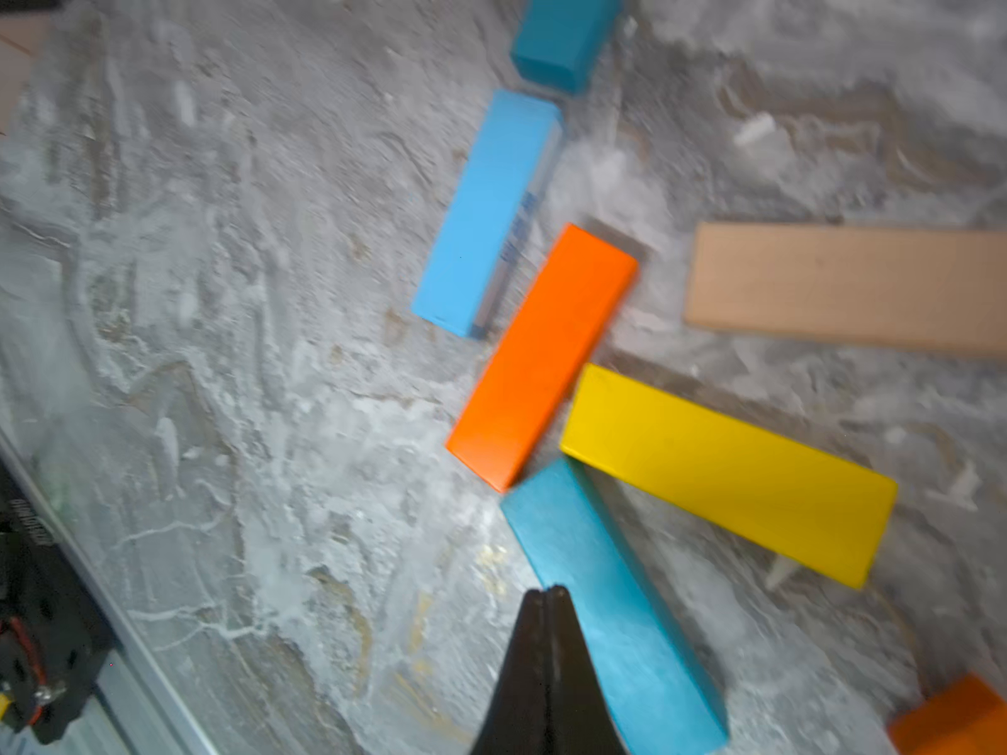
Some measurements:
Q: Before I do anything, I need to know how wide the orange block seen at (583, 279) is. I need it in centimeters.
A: Just about 3.0 centimeters.
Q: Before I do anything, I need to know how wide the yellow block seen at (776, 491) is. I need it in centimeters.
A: Just about 2.9 centimeters.
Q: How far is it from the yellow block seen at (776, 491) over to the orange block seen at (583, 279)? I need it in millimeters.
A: Approximately 86 millimeters.
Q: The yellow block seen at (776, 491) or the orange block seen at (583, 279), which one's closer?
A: It looks like the yellow block is nearer.
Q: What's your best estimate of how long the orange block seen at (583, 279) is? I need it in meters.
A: 0.088 meters or so.
